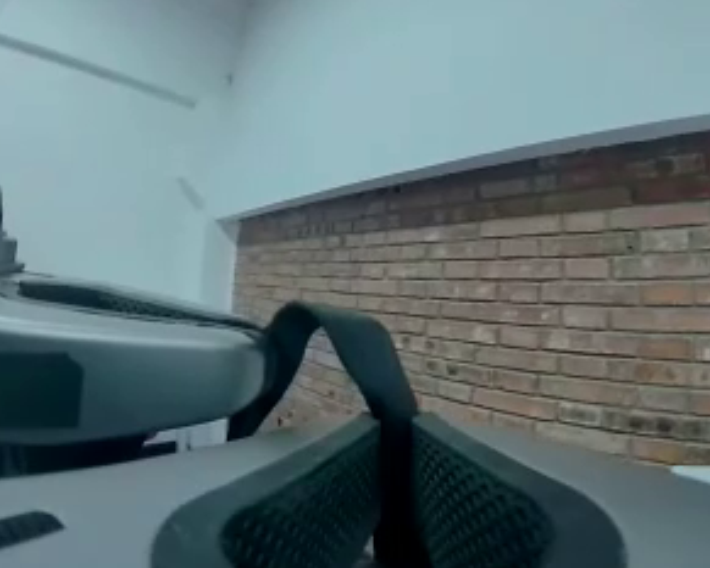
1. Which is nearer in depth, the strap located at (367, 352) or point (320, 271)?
strap located at (367, 352)
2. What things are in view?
A brick wall, pale upper walls, a black strap, dark textured pads and a rounded grey object on the left.
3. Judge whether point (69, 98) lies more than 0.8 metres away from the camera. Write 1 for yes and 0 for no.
1
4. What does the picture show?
A close, low view of grey equipment with dark textured pads and a black strap, in front of a brick wall with a pale surface above it.
